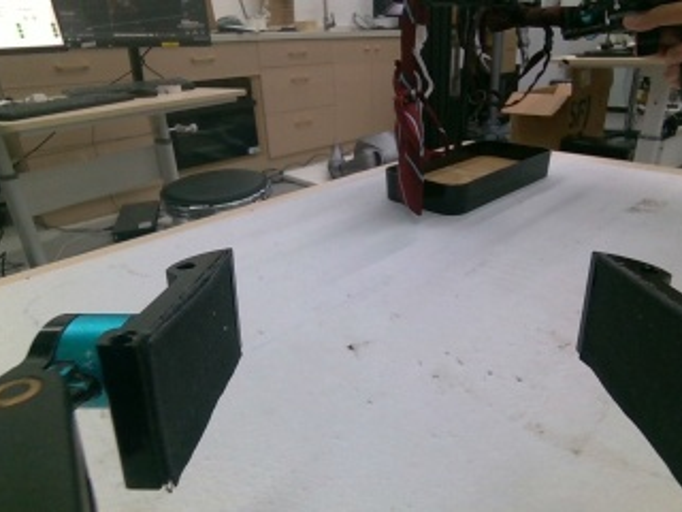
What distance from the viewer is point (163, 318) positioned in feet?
0.248

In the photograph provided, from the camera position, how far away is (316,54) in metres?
2.890

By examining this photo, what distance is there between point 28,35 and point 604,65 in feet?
6.601

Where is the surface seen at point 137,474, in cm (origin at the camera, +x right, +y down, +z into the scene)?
(-3.2, 3.4, 7.4)

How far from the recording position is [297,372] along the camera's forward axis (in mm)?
242

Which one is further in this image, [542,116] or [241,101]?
[241,101]

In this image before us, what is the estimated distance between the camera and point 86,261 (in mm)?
385

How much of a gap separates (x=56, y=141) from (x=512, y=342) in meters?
2.255

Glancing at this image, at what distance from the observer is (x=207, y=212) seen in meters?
1.265

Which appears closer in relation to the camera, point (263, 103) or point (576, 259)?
point (576, 259)

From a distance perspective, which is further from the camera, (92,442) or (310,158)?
(310,158)

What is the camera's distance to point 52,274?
366mm

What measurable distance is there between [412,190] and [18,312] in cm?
31.1

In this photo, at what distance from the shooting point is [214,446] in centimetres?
20.0

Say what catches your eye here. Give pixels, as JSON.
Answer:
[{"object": "striped tie", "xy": [408, 118]}, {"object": "tray", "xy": [478, 176]}]

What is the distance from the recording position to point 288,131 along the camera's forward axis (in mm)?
2942

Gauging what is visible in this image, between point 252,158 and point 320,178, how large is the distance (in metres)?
0.486

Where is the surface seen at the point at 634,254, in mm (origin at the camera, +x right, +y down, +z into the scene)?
(223, -1, 339)
